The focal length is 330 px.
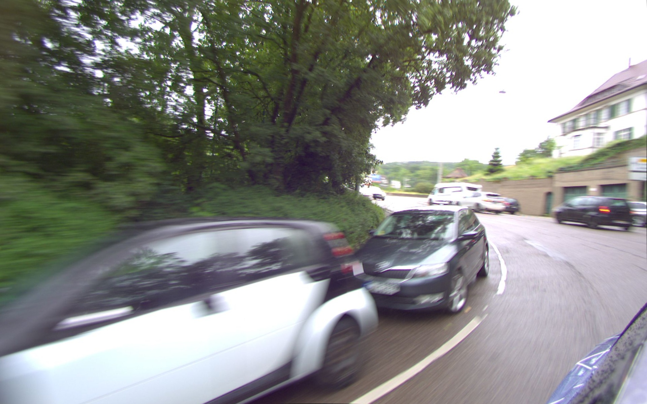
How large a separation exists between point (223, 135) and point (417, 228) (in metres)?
7.49

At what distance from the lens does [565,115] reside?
4562 centimetres

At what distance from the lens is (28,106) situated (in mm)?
6350

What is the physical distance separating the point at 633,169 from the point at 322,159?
23.6 metres

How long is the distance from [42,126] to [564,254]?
12.0 m

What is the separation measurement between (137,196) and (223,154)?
16.7ft

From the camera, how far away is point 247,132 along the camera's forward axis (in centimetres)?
995

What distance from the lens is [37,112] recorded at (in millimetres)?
5996

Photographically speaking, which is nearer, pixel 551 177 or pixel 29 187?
pixel 29 187

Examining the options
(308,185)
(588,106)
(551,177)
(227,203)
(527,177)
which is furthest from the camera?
(588,106)

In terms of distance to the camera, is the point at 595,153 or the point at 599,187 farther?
the point at 595,153

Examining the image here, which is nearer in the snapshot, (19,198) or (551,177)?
(19,198)

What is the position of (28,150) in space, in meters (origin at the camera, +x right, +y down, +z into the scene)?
(-5.04, -0.79, 5.79)

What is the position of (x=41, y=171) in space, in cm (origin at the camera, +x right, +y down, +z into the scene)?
(-570, -53, 687)

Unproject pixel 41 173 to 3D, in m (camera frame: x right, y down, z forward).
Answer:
(-5.69, -0.50, 6.86)

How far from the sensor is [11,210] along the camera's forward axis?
15.3ft

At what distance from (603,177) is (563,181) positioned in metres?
3.47

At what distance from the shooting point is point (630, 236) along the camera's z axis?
39.9 feet

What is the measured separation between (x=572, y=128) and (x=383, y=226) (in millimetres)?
51292

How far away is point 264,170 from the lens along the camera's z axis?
1119 cm

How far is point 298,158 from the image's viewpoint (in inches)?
441

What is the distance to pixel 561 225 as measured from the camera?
15.9 m

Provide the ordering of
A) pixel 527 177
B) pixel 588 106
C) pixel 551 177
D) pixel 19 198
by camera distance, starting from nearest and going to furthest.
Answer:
1. pixel 19 198
2. pixel 551 177
3. pixel 527 177
4. pixel 588 106
